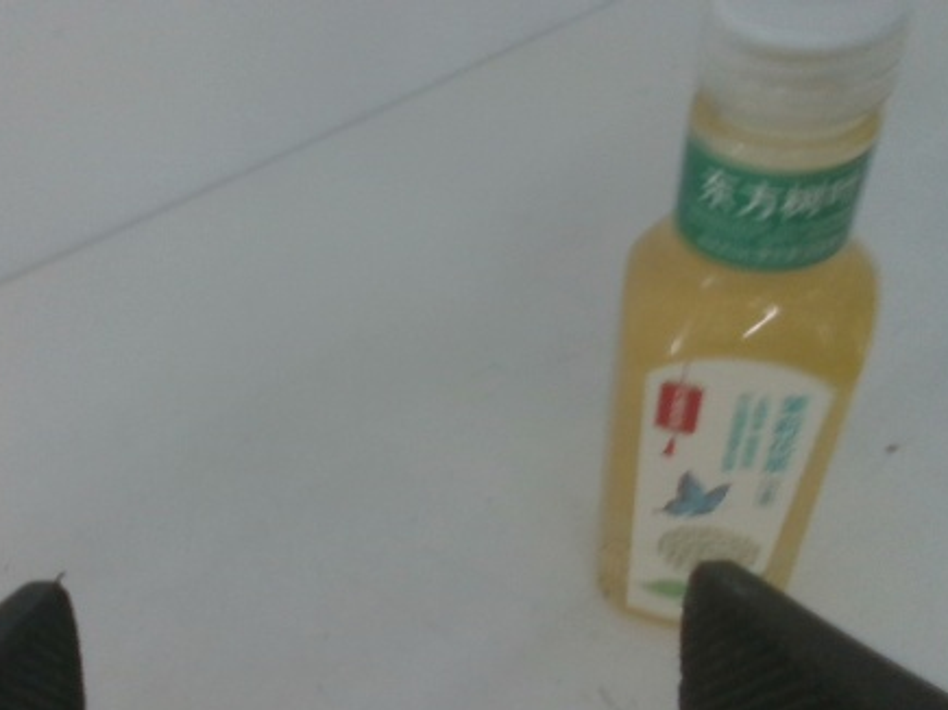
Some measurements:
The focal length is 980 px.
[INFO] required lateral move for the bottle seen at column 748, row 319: right
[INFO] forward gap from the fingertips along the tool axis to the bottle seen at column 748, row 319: 13.2 cm
